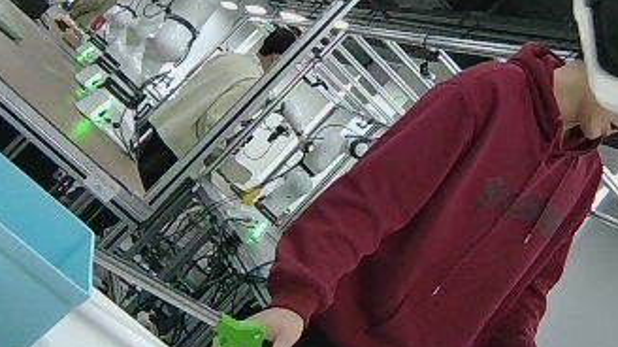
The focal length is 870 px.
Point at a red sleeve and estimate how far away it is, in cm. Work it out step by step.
Location: (375, 198)
Endpoints: (272, 303), (466, 100)
Size in the image = sqrt((466 - 272)**2 + (303 - 100)**2) = 281 px
True size ~ 47.4 cm
Depth = focal length * true size / size in the image = 870 * 47.4 / 281 = 146.8 cm
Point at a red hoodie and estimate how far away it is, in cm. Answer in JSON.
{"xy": [426, 261], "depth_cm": 148.5}
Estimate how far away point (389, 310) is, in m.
1.480
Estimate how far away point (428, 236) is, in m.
1.485
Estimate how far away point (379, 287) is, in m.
1.495
